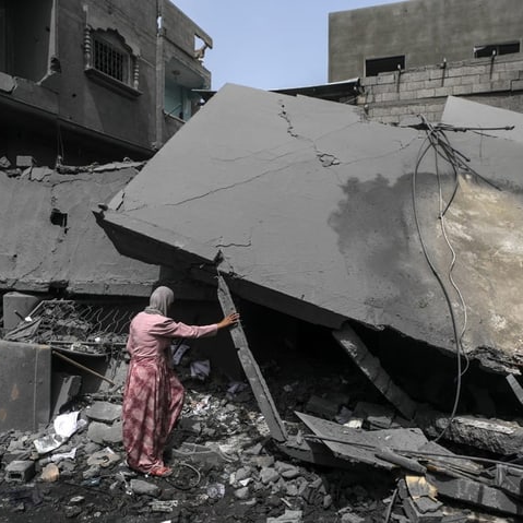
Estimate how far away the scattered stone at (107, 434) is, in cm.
440.6
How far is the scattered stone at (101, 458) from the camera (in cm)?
408.2
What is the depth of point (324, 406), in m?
4.32
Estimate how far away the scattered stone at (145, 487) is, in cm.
360.2
